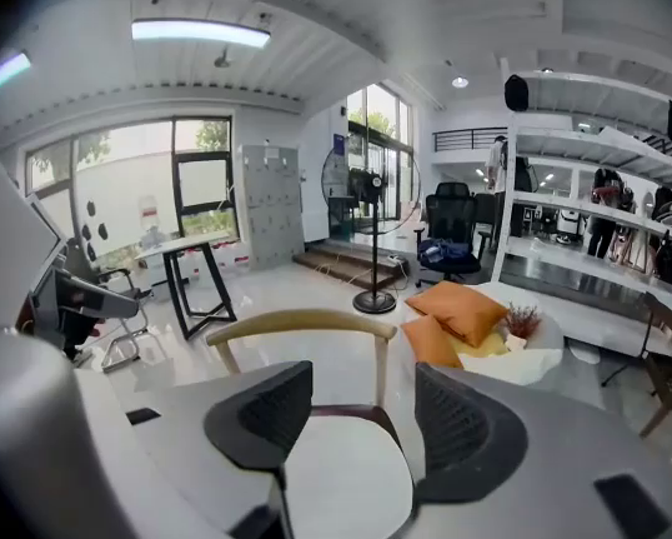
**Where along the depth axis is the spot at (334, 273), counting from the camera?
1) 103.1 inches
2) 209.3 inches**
1

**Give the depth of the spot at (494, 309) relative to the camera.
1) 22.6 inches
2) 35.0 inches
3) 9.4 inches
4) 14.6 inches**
2

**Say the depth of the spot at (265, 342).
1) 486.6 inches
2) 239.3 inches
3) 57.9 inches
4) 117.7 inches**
3

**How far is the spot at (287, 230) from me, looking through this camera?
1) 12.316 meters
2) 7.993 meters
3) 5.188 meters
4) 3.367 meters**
4

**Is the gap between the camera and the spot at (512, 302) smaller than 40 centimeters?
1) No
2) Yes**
1

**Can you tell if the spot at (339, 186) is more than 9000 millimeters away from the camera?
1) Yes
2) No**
2

